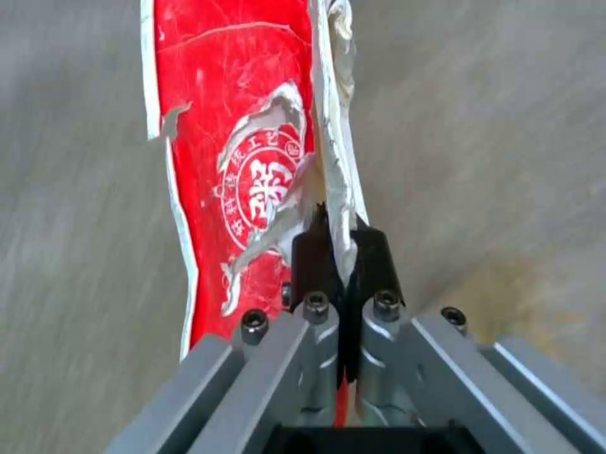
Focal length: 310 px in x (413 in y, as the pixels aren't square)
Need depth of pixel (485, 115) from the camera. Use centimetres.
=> It's about 30.5cm away.
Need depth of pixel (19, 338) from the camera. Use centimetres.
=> It's about 21.9cm away.
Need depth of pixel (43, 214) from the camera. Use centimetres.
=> It's about 24.9cm away.
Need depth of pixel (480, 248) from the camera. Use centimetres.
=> It's about 25.9cm away.
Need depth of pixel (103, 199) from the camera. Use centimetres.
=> It's about 25.5cm away.
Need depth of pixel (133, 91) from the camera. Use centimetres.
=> It's about 29.3cm away.
